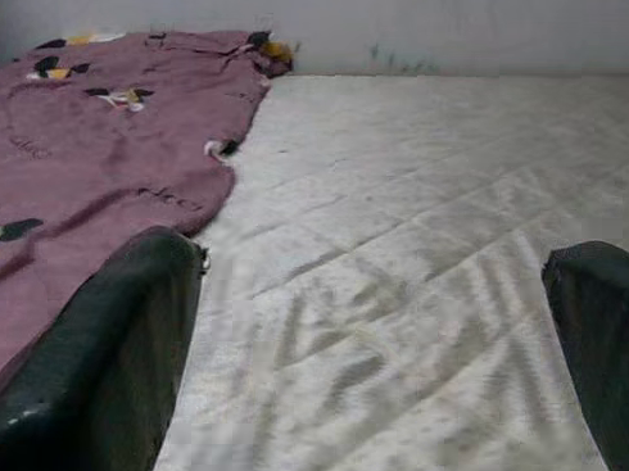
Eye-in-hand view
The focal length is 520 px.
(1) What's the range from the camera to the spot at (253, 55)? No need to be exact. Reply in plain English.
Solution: About 1.15 m.
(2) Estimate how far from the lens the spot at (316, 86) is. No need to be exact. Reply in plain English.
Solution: Somewhere near 1.14 m.
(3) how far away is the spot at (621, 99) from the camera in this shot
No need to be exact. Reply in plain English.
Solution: Roughly 1.02 m.
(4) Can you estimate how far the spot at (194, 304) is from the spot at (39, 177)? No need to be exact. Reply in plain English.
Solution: Close to 0.70 m.
